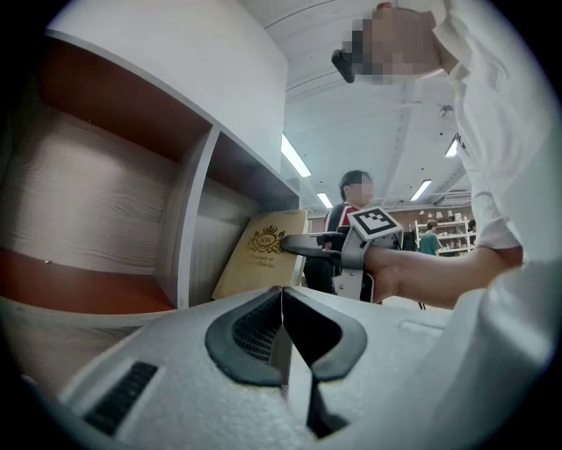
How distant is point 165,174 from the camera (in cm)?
18.3

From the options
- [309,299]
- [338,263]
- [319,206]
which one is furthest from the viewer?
[319,206]

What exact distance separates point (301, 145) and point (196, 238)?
2434mm

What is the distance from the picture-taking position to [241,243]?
0.303 metres

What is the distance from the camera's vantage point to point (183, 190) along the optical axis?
0.421 feet

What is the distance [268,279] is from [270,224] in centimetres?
12.5

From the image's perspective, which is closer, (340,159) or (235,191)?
(235,191)

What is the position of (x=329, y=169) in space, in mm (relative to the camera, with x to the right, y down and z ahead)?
(1095, -1189, 2771)

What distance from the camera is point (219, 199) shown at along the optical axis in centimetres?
28.1

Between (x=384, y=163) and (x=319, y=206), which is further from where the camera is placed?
(x=319, y=206)

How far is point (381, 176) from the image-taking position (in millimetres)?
2696

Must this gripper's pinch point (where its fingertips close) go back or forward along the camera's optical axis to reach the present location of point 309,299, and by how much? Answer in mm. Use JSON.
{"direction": "back", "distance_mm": 33}

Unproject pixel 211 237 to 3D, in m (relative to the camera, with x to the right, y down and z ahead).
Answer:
(-0.146, 0.033, 0.258)

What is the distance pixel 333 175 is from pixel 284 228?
10.494ft

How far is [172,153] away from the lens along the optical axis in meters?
0.171

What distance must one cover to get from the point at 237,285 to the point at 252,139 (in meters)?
0.424

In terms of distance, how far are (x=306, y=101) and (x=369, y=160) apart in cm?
178.0

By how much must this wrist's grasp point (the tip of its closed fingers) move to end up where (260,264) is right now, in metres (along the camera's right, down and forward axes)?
(-0.047, 0.026, 0.133)

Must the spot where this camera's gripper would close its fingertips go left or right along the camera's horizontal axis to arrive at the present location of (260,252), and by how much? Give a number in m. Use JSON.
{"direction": "left", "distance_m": 0.050}

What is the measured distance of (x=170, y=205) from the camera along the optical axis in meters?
0.152

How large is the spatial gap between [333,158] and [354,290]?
110.79 inches

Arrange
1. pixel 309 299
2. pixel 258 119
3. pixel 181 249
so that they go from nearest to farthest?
pixel 309 299 < pixel 181 249 < pixel 258 119

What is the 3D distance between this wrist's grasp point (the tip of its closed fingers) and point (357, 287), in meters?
0.096

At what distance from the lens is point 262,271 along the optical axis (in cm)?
23.2

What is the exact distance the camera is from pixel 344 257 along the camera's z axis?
0.155 meters

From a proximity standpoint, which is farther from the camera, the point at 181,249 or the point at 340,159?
the point at 340,159

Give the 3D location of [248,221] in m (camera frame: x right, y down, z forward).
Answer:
(-0.087, -0.003, 0.355)
